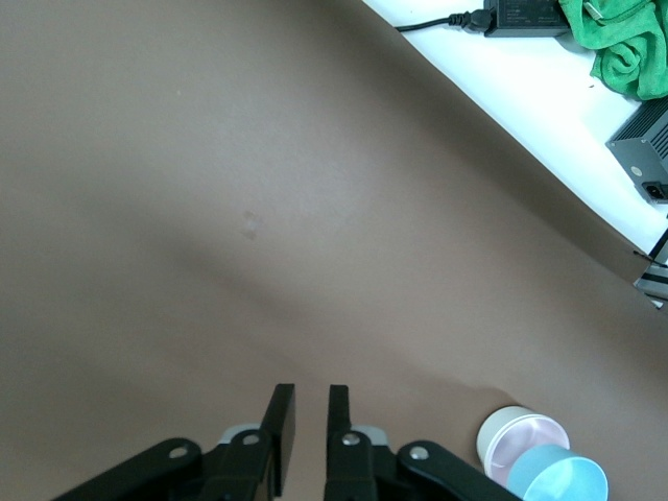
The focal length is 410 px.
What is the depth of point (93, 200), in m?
0.440
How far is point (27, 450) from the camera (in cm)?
46.8
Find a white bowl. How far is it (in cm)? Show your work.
Pixel: (514, 430)
Edges: (481, 460), (551, 418)
Apparent span = sqrt((551 - 481)**2 + (460 - 418)**2) = 82 px
True span ~ 10.7 cm
Distance from the camera = focal length * true span / apparent span = 410 * 10.7 / 82 = 53.5 cm
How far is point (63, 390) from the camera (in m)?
0.465
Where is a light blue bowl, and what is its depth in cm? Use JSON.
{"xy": [548, 474], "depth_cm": 48.7}
